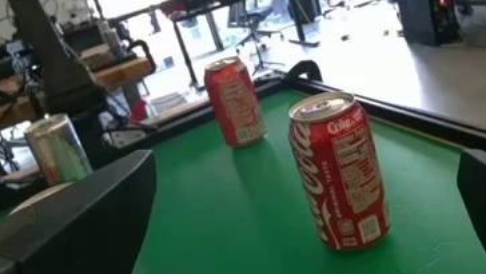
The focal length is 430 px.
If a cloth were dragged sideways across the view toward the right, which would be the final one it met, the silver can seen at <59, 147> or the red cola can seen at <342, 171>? The red cola can
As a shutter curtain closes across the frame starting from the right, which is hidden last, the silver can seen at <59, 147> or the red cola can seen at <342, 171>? The silver can
